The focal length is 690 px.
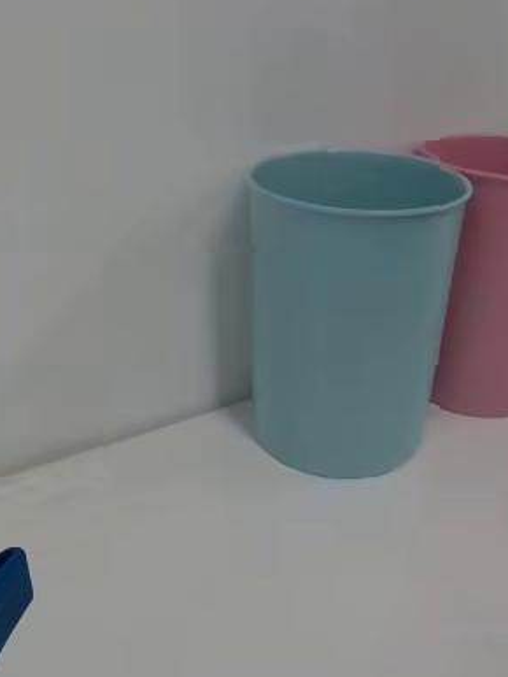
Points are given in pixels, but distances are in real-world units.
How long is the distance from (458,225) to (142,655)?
34.9 cm

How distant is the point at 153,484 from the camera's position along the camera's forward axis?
546mm

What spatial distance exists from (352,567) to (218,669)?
0.391 feet

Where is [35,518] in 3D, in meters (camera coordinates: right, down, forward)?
(-0.161, 0.133, 0.513)

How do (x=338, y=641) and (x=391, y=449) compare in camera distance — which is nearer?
(x=338, y=641)

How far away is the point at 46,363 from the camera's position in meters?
0.54

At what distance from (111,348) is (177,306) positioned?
64 millimetres

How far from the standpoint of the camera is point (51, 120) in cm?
47.1

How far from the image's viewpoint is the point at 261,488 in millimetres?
543

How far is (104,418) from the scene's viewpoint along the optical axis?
1.913ft

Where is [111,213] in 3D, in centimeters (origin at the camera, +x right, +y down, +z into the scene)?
(-10.4, -9.1, 51.6)

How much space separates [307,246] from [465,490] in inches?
9.37

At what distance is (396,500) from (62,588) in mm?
252

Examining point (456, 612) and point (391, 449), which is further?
point (391, 449)

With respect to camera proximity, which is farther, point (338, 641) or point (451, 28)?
point (451, 28)

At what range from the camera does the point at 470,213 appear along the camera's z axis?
543 millimetres

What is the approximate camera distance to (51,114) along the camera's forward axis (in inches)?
18.48

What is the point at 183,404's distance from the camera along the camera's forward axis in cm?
61.6

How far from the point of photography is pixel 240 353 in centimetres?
62.4

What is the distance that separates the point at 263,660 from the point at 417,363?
0.24 m

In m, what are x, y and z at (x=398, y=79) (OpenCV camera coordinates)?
(0.124, -0.220, 0.589)
